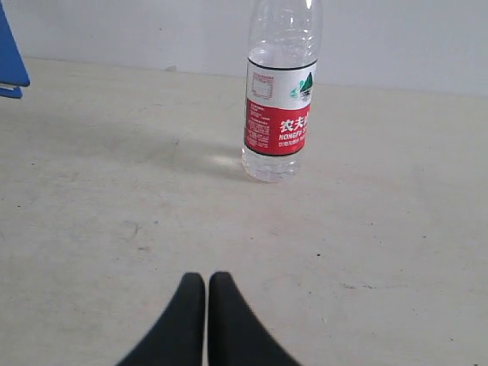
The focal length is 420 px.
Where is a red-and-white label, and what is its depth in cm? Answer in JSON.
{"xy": [278, 94], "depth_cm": 37.8}
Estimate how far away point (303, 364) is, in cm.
27.9
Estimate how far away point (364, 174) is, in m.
0.454
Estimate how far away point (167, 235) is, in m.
0.377
